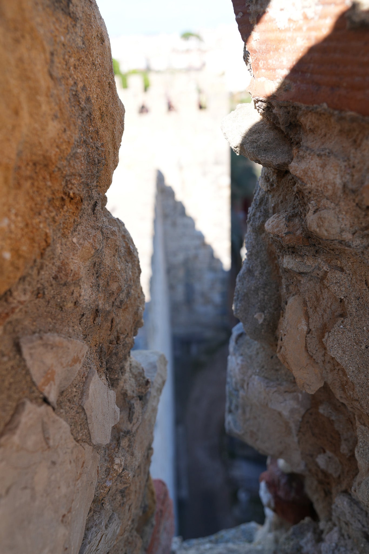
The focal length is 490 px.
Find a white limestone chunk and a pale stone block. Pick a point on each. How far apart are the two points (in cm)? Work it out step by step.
White limestone chunk: pixel (99, 408), depth ≈ 50.6 cm
Pale stone block: pixel (298, 347), depth ≈ 57.6 cm
Gap across the image ≈ 23.0 cm
Depth gap = 57.6 - 50.6 = 7.0 cm
Total distance = sqrt(gap across the image^2 + depth gap^2) = sqrt(23.0^2 + 7.0^2) = 24.0 cm
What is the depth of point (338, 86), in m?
0.434
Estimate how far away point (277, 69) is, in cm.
47.5
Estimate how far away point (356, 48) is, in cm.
42.1
